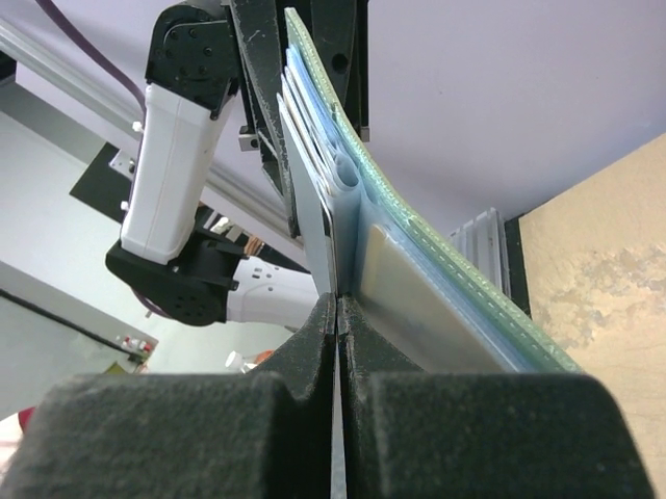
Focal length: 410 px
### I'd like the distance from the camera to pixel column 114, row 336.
260.7 centimeters

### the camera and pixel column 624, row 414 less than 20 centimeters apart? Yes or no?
no

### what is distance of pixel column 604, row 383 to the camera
39.9 centimeters

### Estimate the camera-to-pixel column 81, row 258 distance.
257.6 centimeters

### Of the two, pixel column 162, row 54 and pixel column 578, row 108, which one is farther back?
pixel column 578, row 108

